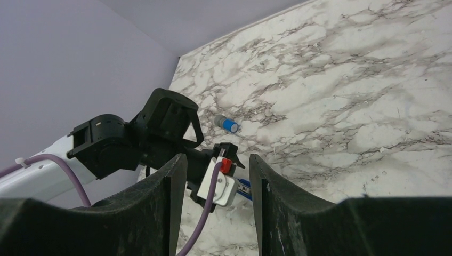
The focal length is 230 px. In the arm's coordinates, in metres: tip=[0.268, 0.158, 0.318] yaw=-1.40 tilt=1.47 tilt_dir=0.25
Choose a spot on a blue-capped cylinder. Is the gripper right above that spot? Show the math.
Blue-capped cylinder: at (225, 122)
Where the gripper would land: (354, 225)
Error right in the image ≈ -0.221 m
Error up in the image ≈ 0.263 m
Image right, in the arm's axes = (cos(yaw), sin(yaw)) = (cos(-1.40), sin(-1.40)) = (0.170, -0.985)
Image up, in the arm's axes = (-sin(yaw), cos(yaw)) = (0.985, 0.170)
Move = error right * image right + error up * image up = -0.221 * (0.170, -0.985) + 0.263 * (0.985, 0.170) = (0.221, 0.262) m
New position = tip + move = (0.268, 0.158) + (0.221, 0.262) = (0.489, 0.420) m
Length of the move = sqrt(0.221^2 + 0.262^2) = 0.343 m
Lined up (within 0.02 m)? 0.343 >= 0.02, so no
